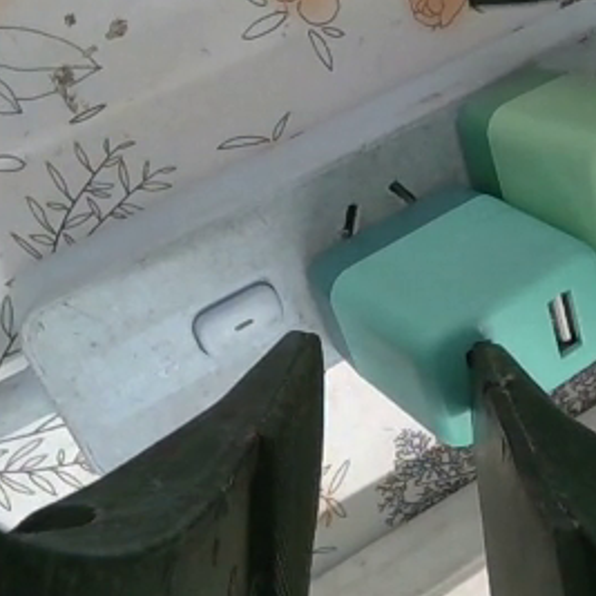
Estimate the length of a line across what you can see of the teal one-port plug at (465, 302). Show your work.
Real size ≈ 4.7 cm
Opposite edges: (359, 373), (568, 235)
Size in pixels = √((568 − 359)² + (373 − 235)²) = 250 px
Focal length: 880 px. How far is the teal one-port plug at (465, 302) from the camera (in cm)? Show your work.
Depth = focal length × real size / size in pixels = 880 × 4.7 / 250 = 16.5 cm
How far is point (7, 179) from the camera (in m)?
0.174
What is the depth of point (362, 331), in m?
0.162
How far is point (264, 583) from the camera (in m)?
0.091
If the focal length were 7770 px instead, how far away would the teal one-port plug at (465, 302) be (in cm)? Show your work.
Depth = focal length × real size / size in pixels = 7770 × 4.7 / 250 = 146.1 cm
